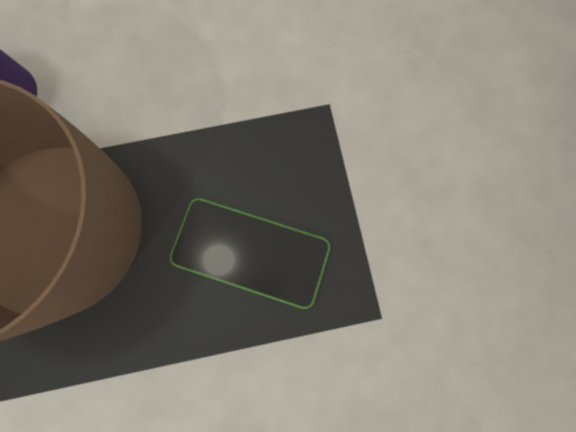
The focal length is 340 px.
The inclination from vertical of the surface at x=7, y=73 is 0 deg.
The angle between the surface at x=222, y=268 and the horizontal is 0 deg.
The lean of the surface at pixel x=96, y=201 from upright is 2 deg.
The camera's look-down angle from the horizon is 80 deg.
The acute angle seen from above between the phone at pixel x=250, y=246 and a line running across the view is 18 deg.
